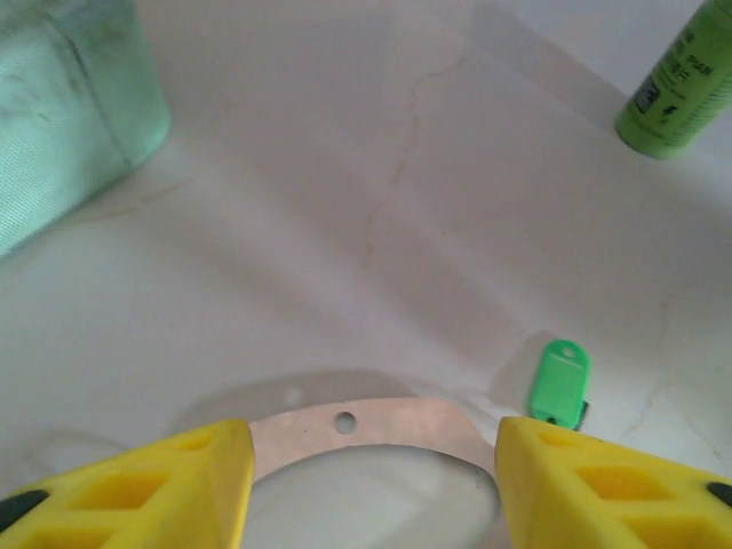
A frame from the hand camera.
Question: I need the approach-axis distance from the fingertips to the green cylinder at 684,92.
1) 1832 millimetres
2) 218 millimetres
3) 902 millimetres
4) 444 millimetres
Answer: 2) 218 millimetres

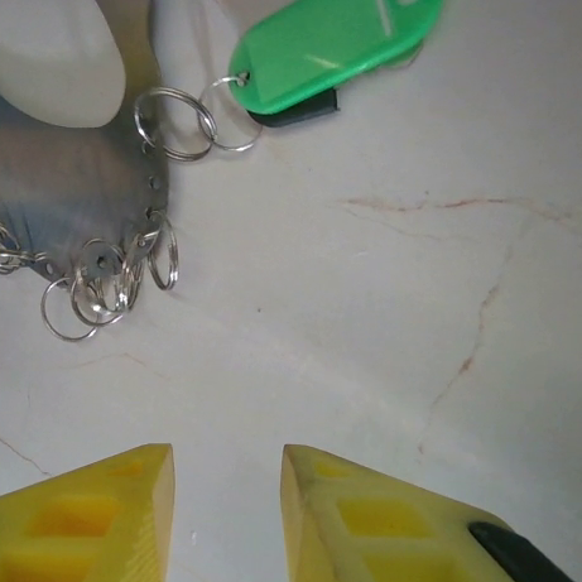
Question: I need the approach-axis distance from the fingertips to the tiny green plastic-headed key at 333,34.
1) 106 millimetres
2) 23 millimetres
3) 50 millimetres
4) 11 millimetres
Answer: 3) 50 millimetres

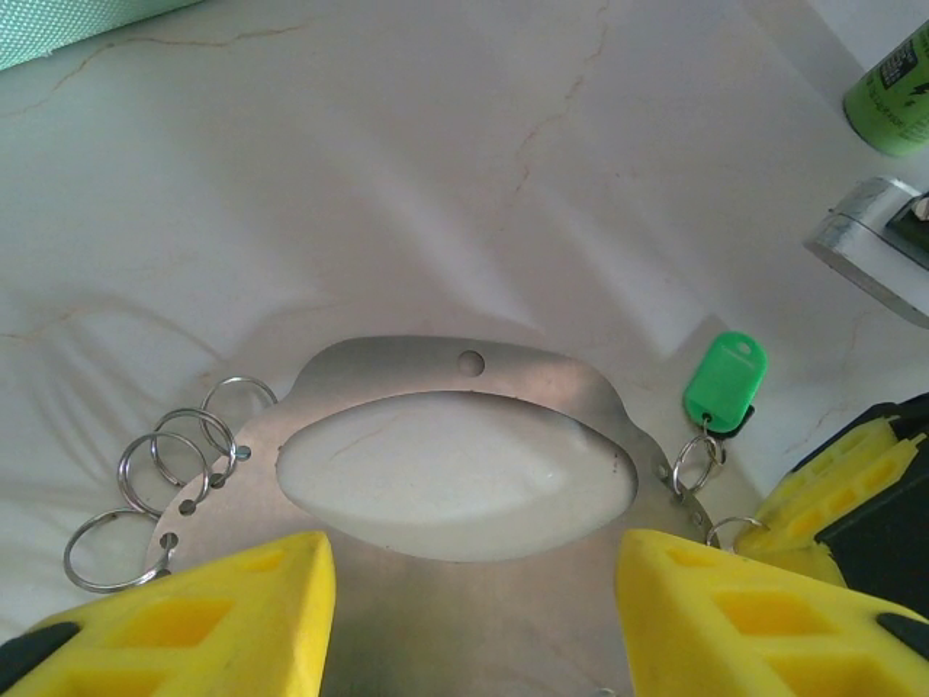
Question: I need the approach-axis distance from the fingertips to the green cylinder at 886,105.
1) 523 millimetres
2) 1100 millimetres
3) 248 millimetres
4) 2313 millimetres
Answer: 3) 248 millimetres

